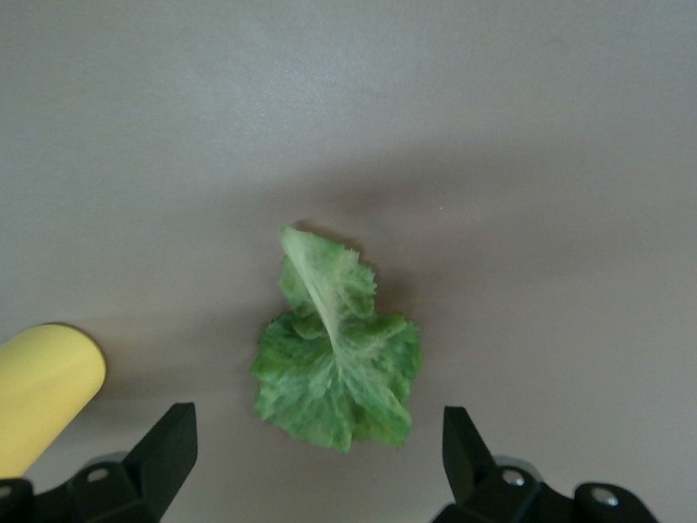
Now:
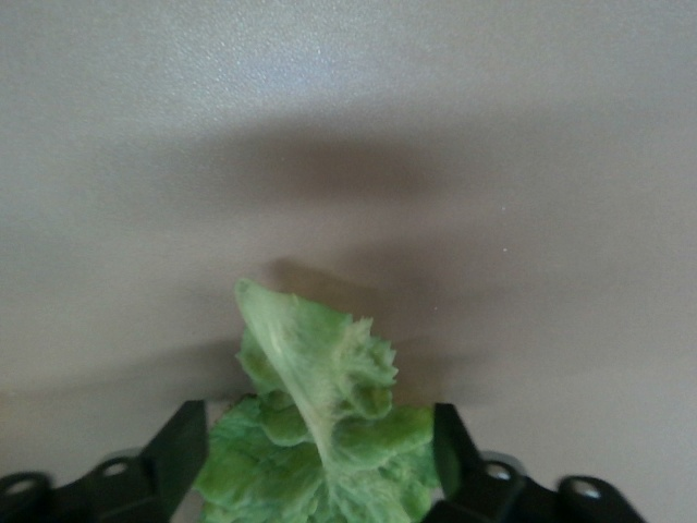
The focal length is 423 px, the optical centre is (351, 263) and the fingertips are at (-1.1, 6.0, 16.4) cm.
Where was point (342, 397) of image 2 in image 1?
[342, 302]
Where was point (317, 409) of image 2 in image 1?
[327, 307]
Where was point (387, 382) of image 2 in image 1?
[370, 293]
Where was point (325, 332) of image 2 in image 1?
[329, 255]
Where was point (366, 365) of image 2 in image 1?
[356, 281]
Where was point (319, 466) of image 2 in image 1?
[331, 353]
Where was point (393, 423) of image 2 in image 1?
[377, 324]
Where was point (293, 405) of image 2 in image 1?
[313, 310]
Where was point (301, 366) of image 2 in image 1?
[316, 277]
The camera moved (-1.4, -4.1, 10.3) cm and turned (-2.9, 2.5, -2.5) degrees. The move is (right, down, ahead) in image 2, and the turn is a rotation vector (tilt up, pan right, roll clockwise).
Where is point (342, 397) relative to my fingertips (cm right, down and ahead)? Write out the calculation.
Match in image 1: (342, 302)
Lens distortion: small
Corrected for the turn = (342, 302) rotated by (2.9, -2.5, 2.5) degrees = (322, 280)
Shift in y = 280 − 397 = -117 px
Pixels from centre = 280 − 263 = 17 px
Depth = (focal length × move down − pixels from centre × move ahead) ÷ shift = (423 × (-4.1) − 17 × 10.3) ÷ (-117) = (-1734.3 − 175.1) ÷ (-117) = -1909.4 ÷ (-117) = 16.3 cm
Right of the camera = (x − centre x) × depth ÷ focal length = (342 − 351) × 16.3 ÷ 423 = -0.3 cm
Down from the camera = (y − centre y) × depth ÷ focal length = (397 − 263) × 16.3 ÷ 423 = 5.2 cm
Offset = (right, down, depth) − fingertips = (-0.3, 5.2, 16.3) − (-1.1, 6.0, 16.4) = (0.8, -0.8, -0.1) cm
Would closing now pinch that exact spot? yes
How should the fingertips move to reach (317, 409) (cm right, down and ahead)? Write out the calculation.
Match in image 1: (327, 307)
Lens distortion: small
Corrected for the turn = (327, 307) rotated by (2.9, -2.5, 2.5) degrees = (307, 284)
Shift in y = 284 − 409 = -125 px
Pixels from centre = 284 − 263 = 21 px
Depth = (focal length × move down − pixels from centre × move ahead) ÷ shift = (423 × (-4.1) − 21 × 10.3) ÷ (-125) = (-1734.3 − 216.3) ÷ (-125) = -1950.6 ÷ (-125) = 15.6 cm
Right of the camera = (x − centre x) × depth ÷ focal length = (317 − 351) × 15.6 ÷ 423 = -1.3 cm
Down from the camera = (y − centre y) × depth ÷ focal length = (409 − 263) × 15.6 ÷ 423 = 5.4 cm
Offset = (right, down, depth) − fingertips = (-1.3, 5.4, 15.6) − (-1.1, 6.0, 16.4) = (-0.2, -0.6, -0.8) cm
Would closing now pinch that exact spot? yes
